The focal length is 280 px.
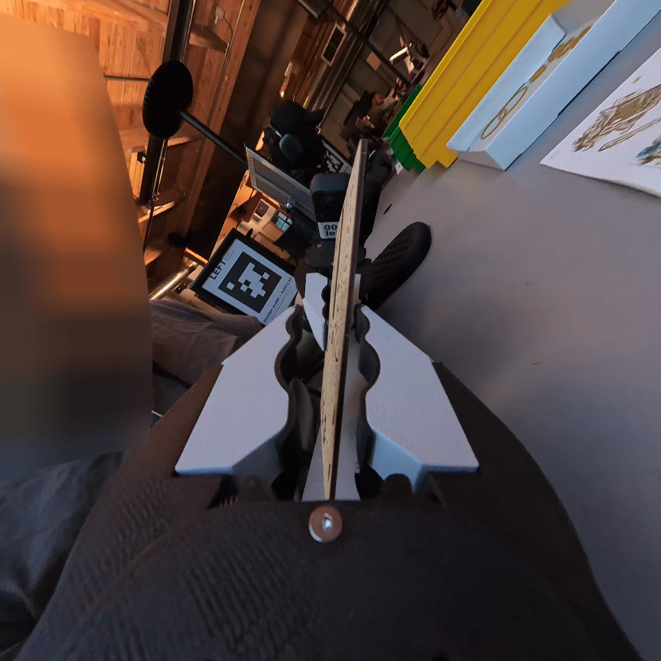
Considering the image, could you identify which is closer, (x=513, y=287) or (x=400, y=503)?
(x=400, y=503)

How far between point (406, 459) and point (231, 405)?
0.049 m

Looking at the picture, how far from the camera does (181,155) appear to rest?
4.859m

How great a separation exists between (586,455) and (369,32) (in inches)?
269.02

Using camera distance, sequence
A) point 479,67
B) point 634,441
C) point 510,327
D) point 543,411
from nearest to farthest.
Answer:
point 634,441 < point 543,411 < point 510,327 < point 479,67

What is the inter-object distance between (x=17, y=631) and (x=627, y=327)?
468 mm

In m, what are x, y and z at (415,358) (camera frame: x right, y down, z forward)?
(0.029, 0.010, 0.096)

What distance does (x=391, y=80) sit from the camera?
488.3cm

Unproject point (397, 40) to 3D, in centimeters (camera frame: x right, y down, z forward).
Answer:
(112.0, -488.3, 466.3)

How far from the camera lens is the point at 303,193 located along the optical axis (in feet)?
2.615

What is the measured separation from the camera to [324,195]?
0.944ft

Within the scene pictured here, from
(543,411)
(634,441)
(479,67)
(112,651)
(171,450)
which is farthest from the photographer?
(479,67)

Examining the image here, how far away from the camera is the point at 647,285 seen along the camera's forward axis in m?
0.125

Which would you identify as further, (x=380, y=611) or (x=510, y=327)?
(x=510, y=327)

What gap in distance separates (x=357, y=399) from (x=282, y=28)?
578.0 cm

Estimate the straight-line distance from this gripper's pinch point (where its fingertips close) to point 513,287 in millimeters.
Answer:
138

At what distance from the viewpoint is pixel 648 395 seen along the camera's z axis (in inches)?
4.13

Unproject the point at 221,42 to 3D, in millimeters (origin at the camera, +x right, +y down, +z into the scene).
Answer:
(-1513, -3993, 3850)

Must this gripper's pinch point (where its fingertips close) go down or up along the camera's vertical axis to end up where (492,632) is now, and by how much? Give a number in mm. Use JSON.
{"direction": "down", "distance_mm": 55}

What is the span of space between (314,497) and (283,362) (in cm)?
22.3

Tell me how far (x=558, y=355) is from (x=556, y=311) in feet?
0.099

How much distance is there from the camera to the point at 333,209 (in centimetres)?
30.4

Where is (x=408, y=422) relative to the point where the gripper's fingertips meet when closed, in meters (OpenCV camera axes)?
(0.022, 0.038, -0.080)

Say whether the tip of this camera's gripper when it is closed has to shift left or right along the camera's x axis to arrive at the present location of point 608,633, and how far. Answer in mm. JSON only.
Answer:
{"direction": "right", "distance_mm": 43}

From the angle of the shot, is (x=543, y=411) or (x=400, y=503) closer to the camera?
(x=400, y=503)

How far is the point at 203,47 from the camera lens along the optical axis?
12.617 feet

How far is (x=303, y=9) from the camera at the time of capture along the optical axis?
3883mm
